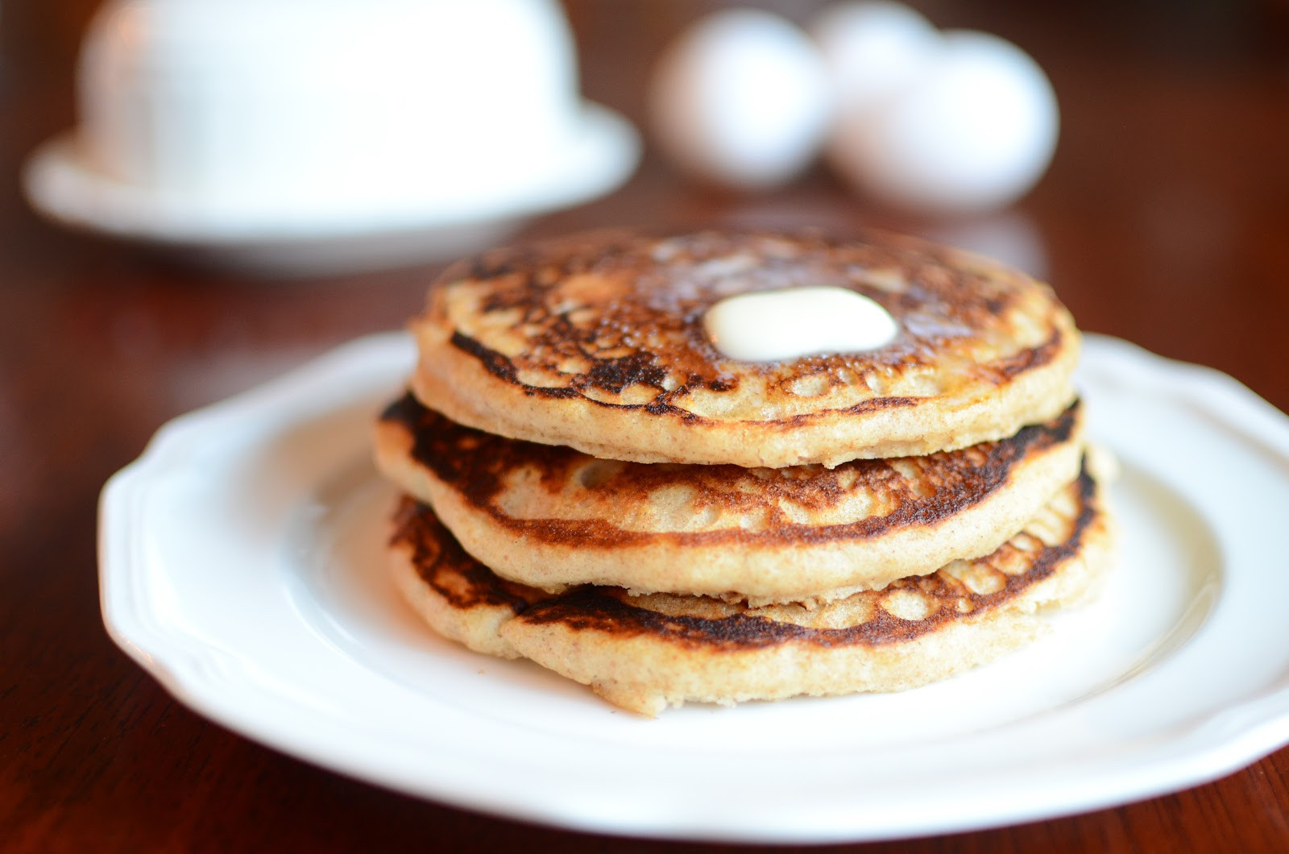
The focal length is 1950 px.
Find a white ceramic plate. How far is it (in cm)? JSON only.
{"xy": [328, 222], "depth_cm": 49.2}
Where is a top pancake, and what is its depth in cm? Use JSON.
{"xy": [710, 407], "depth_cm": 29.7}
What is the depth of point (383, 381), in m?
0.40
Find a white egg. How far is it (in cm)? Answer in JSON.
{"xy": [957, 132], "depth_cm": 55.0}
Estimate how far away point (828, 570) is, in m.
0.29
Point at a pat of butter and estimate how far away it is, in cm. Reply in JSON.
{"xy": [798, 323], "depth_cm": 31.1}
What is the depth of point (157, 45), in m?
0.50
